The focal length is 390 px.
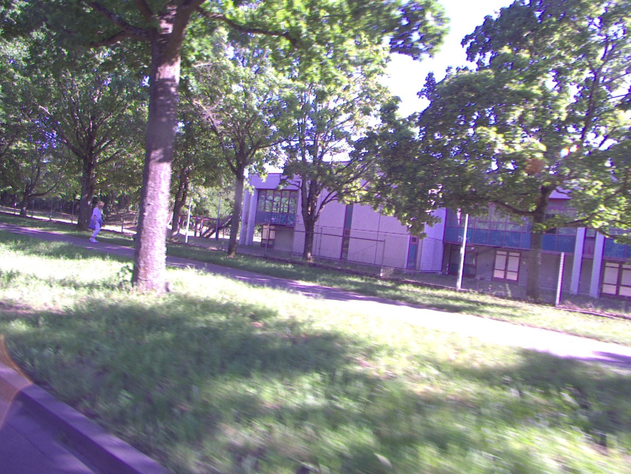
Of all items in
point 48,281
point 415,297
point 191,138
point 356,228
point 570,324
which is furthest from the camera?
point 356,228

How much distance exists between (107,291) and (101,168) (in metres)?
25.4

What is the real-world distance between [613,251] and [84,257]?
96.9 feet

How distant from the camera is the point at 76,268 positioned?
9.40 metres

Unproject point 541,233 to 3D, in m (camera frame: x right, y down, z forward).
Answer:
(8.16, -0.13, 13.77)

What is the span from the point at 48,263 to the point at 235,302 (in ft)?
19.6

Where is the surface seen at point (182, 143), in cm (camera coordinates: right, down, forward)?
(-726, -489, 2177)

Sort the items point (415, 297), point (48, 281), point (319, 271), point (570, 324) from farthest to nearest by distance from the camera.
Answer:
point (319, 271), point (415, 297), point (570, 324), point (48, 281)

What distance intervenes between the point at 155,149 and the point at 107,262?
5.65 m

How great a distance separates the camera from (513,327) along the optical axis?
7811 mm

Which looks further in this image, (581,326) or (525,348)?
(581,326)

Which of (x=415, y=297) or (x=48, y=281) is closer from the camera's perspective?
(x=48, y=281)

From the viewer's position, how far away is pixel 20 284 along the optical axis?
20.2 ft

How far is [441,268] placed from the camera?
32.0m

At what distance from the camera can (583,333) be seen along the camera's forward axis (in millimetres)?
7661

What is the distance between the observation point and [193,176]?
93.2 ft

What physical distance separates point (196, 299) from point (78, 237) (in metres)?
14.6

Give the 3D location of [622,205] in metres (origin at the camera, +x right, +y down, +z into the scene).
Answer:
(11.10, -1.10, 13.68)

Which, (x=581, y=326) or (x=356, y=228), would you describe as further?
(x=356, y=228)

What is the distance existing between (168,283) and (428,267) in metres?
24.3

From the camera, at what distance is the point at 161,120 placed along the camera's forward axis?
6.48 meters

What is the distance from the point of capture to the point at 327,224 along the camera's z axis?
3224 centimetres

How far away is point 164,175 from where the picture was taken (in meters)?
6.53
